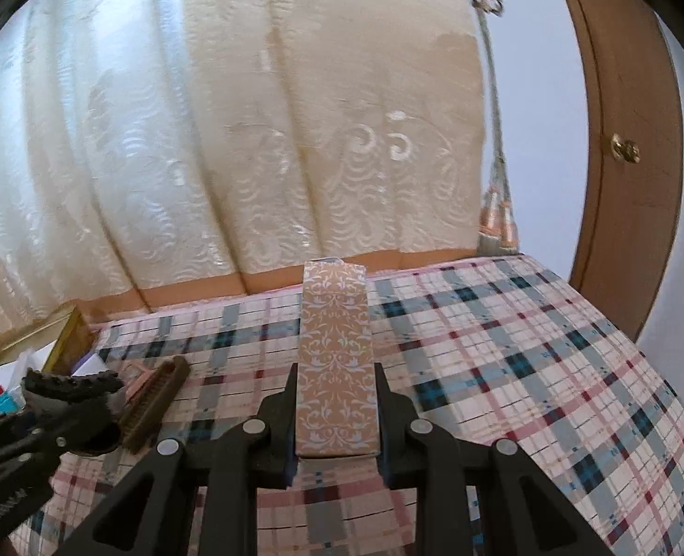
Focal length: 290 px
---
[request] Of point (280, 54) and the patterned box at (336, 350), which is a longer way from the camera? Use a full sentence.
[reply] Comparing the patterned box at (336, 350) and point (280, 54), the more distant object is point (280, 54).
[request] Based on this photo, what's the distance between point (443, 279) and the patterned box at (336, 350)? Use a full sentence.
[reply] The straight-line distance between point (443, 279) and the patterned box at (336, 350) is 259 millimeters.
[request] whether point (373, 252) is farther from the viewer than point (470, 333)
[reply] yes
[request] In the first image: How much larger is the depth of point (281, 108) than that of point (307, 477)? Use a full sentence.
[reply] The additional distance from the camera to point (281, 108), beyond point (307, 477), is 92 millimeters.
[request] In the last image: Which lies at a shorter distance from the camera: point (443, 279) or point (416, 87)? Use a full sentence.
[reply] Comparing point (443, 279) and point (416, 87), the smaller distance from the camera belongs to point (416, 87).
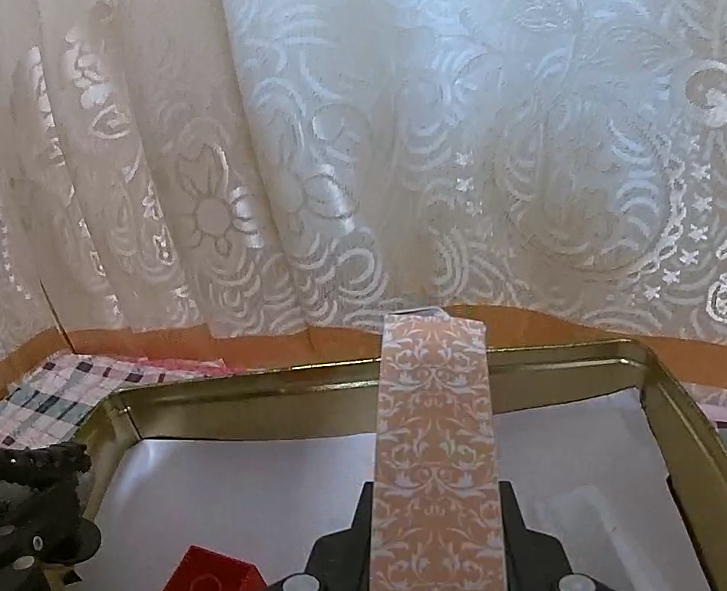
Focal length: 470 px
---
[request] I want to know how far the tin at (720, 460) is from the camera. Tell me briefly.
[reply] The tin at (720, 460) sits 123 millimeters from the camera.
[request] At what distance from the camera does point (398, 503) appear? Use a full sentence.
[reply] From where the picture was taken, point (398, 503) is about 81 millimeters away.
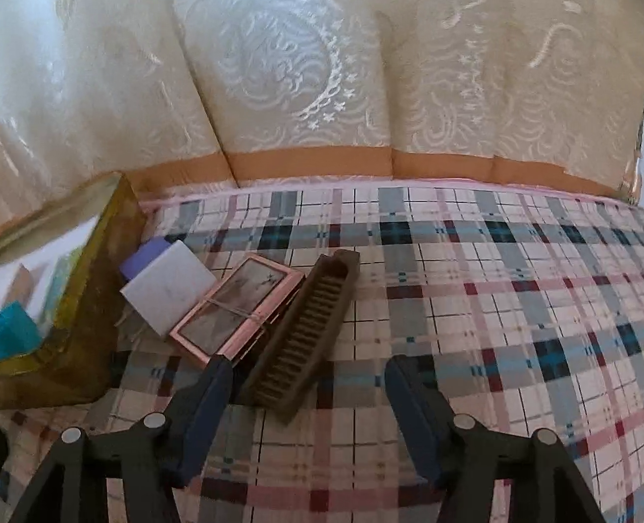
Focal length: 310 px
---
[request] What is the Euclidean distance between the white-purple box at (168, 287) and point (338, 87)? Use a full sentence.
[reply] Between the white-purple box at (168, 287) and point (338, 87), the distance is 186 millimeters.
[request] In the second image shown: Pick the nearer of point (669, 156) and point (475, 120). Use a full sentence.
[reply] Comparing point (669, 156) with point (475, 120), the nearer to the camera is point (669, 156).
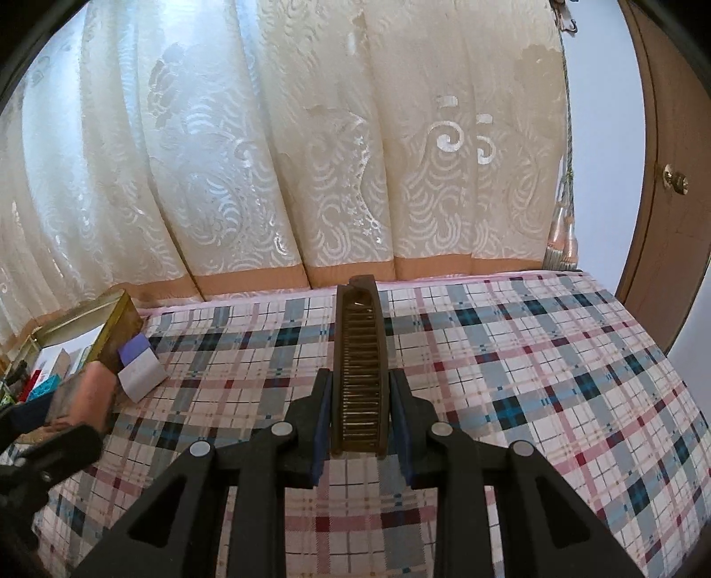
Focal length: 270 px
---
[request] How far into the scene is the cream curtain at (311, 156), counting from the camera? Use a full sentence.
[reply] From where the picture was taken, the cream curtain at (311, 156) is about 223 millimeters away.
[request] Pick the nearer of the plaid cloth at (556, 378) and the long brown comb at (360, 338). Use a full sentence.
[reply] Comparing how far the plaid cloth at (556, 378) and the long brown comb at (360, 338) are from the camera, the nearer is the long brown comb.
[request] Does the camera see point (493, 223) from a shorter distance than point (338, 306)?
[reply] no
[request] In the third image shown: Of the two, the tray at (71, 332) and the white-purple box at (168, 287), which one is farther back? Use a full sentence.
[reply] When the tray at (71, 332) and the white-purple box at (168, 287) are compared by camera distance, the farther is the white-purple box.
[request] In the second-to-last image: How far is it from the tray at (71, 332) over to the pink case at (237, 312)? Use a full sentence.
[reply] The 3D distance between the tray at (71, 332) and the pink case at (237, 312) comes to 93 millimeters.
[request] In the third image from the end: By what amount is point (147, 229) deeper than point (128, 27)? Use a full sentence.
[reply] Point (147, 229) is farther from the camera than point (128, 27) by 85 millimeters.
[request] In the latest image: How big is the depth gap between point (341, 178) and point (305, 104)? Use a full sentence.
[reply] Compared with point (305, 104), point (341, 178) is farther from the lens by 46 millimeters.
